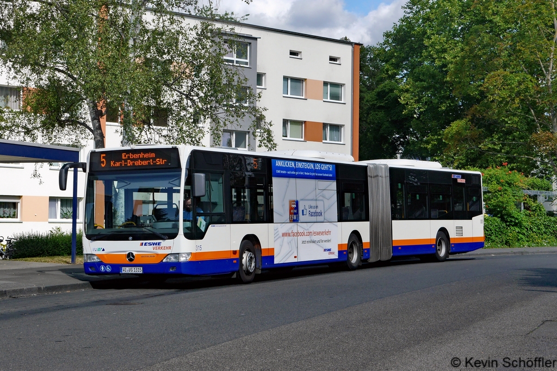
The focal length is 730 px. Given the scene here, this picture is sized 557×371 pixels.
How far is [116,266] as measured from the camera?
14820 mm

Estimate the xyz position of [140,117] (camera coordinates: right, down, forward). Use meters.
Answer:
(-3.74, -1.84, 19.80)

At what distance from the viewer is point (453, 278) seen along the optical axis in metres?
16.5

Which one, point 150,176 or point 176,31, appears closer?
point 150,176

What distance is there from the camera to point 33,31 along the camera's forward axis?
65.3 feet

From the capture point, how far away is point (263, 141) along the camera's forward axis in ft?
77.2

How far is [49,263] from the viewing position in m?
21.5

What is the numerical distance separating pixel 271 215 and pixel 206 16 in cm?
820

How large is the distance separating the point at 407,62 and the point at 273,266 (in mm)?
42461

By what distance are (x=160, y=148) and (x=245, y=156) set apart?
231 cm

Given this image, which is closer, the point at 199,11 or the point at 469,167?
the point at 199,11

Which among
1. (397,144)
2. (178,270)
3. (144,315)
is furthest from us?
(397,144)

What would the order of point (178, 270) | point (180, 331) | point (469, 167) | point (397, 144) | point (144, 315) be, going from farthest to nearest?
point (397, 144)
point (469, 167)
point (178, 270)
point (144, 315)
point (180, 331)

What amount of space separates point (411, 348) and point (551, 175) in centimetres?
4243

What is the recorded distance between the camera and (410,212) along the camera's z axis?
23.2 meters

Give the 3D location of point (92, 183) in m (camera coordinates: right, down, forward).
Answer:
(-3.88, -0.03, 15.25)

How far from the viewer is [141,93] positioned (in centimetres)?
1962

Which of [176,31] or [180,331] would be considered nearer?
[180,331]

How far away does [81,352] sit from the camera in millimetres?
7453

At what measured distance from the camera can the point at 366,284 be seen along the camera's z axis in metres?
15.2

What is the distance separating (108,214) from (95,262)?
40.7 inches

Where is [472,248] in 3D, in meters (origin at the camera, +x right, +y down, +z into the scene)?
(6.92, 2.25, 26.05)

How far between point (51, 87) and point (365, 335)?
53.5 ft
